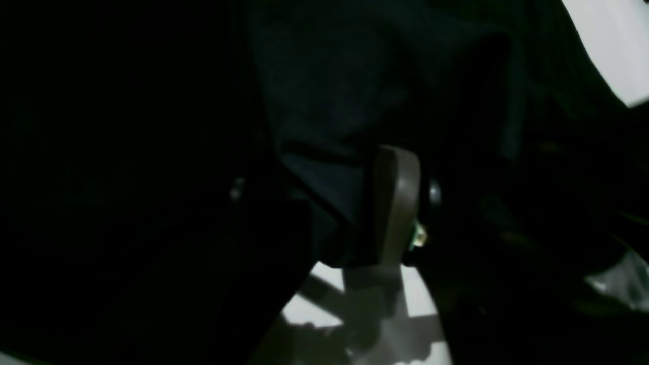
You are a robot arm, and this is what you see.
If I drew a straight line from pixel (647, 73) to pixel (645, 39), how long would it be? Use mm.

26 millimeters.

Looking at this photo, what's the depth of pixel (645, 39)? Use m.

0.184 meters.

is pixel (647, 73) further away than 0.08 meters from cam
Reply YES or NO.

YES.

